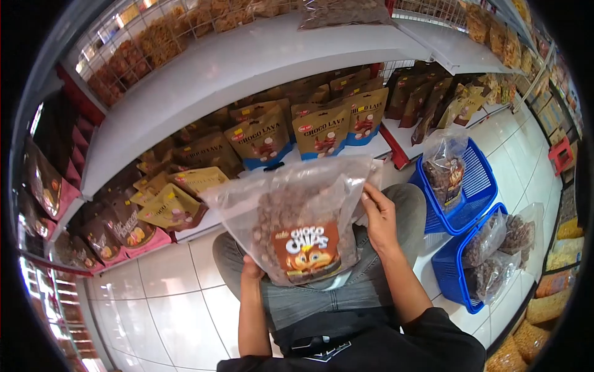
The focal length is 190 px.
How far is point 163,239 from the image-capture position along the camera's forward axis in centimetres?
58.5

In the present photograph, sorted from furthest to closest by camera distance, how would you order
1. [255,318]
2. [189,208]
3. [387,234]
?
[189,208]
[255,318]
[387,234]

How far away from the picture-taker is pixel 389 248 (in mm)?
342

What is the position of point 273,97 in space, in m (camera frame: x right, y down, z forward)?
(-0.079, -0.259, 0.520)

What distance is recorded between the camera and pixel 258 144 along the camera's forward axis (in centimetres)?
54.9

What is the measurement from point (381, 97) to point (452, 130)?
0.311m

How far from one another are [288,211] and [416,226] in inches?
13.55

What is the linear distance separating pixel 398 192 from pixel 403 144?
1.114ft

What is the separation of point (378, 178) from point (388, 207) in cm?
6.3

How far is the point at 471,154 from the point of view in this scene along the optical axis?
57.6cm

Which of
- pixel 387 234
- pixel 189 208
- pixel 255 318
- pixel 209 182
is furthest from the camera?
pixel 189 208

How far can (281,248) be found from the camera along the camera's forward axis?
335 mm

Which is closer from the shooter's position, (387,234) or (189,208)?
(387,234)

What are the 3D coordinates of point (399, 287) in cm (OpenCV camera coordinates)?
(22.1, 22.7, 33.6)

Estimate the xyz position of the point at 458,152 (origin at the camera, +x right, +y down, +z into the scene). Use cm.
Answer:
(62.4, -13.0, 54.5)

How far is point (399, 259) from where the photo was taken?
33.7 cm

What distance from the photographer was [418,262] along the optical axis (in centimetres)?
62.0

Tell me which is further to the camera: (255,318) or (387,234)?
(255,318)

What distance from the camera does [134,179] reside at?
19.89 inches

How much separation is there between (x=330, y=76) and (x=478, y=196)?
2.747ft

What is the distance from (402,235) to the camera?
417 mm

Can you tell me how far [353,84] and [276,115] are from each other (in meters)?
0.267
